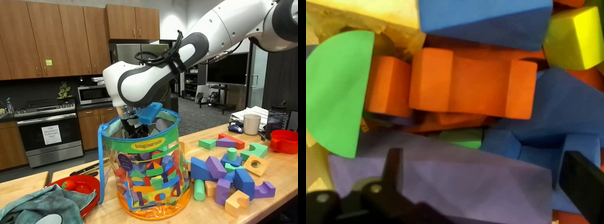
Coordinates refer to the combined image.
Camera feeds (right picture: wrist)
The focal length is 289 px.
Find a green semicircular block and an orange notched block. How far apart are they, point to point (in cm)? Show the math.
Green semicircular block: at (334, 92), depth ≈ 17.4 cm
Orange notched block: at (477, 88), depth ≈ 18.0 cm
Offset in the image plane ≈ 8.7 cm
Depth offset = 18.0 − 17.4 = 0.6 cm
Total distance = √(offset in the image plane² + depth offset²) = √(8.7² + 0.6²) = 8.7 cm
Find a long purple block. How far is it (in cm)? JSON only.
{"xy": [477, 187], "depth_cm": 17.6}
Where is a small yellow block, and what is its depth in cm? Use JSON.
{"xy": [576, 37], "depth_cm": 18.7}
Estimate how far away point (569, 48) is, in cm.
19.7
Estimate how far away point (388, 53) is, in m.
0.201
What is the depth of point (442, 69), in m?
0.172
